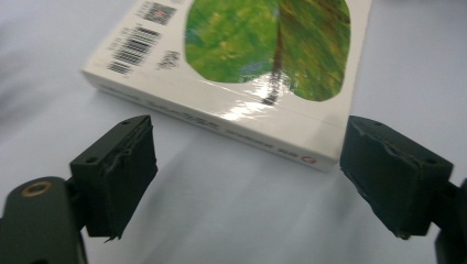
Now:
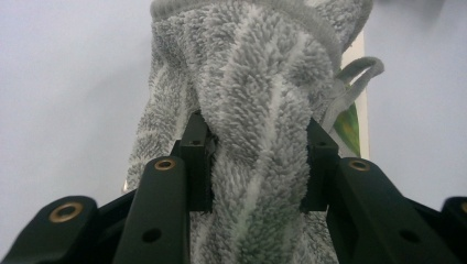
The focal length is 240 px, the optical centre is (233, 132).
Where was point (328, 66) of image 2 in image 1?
out of view
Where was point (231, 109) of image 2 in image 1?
out of view
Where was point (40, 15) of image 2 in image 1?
out of view
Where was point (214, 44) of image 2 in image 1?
out of view
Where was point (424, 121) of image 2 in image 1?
[441, 68]
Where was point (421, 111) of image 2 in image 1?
[439, 57]
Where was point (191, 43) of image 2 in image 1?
out of view
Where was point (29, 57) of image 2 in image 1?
out of view
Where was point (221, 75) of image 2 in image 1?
out of view
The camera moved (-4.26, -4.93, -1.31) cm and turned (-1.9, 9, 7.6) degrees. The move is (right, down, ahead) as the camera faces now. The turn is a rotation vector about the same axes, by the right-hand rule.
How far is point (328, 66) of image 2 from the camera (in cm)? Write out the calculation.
Match in image 1: out of view, so can't triangulate
Estimated depth ≈ 8.8 cm
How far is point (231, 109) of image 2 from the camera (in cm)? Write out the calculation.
Match in image 1: out of view, so can't triangulate
Estimated depth ≈ 8.1 cm
